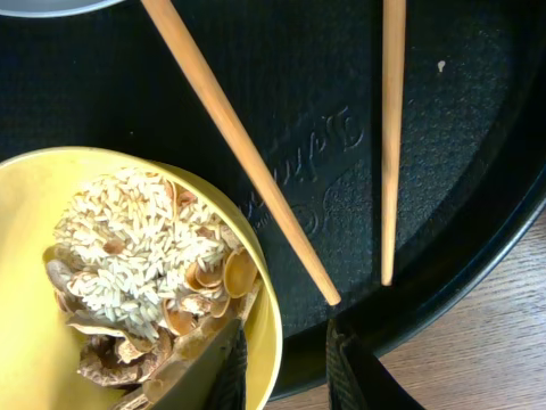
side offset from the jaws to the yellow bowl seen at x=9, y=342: left 11.8 centimetres
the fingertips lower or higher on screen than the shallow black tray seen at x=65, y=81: lower
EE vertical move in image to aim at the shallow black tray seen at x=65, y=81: up
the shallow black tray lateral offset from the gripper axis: left 9.3 centimetres
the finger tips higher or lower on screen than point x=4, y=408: higher
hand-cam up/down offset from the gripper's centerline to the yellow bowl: down 4.8 centimetres
